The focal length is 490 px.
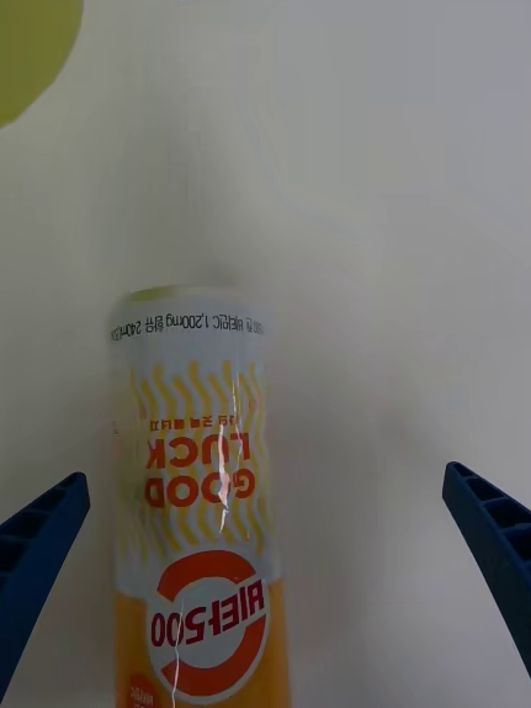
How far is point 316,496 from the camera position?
0.18 meters

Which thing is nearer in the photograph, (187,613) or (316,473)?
(187,613)

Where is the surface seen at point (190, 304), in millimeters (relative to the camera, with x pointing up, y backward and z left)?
(15, -140, 22)

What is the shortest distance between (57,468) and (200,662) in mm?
90

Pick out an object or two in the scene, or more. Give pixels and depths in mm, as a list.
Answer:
- light green bin (16,32): 199 mm
- white-and-orange plastic bottle (201,501): 131 mm

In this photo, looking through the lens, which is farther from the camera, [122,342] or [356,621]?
[356,621]

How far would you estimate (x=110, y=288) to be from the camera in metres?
0.19

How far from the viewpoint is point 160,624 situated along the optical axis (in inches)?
5.03

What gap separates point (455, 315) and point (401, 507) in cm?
8.1

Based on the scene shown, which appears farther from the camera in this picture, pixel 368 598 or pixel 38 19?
pixel 38 19

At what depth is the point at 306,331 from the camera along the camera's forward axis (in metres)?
0.20

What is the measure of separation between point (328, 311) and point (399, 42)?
13.5 cm

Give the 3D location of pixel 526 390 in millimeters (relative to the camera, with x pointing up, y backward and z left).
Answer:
(-15, -197, -107)

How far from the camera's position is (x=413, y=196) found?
208 mm

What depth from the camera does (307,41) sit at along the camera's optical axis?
0.22 m

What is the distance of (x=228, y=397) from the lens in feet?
0.46

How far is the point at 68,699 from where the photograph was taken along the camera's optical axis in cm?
16.9

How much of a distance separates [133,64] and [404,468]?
207 mm
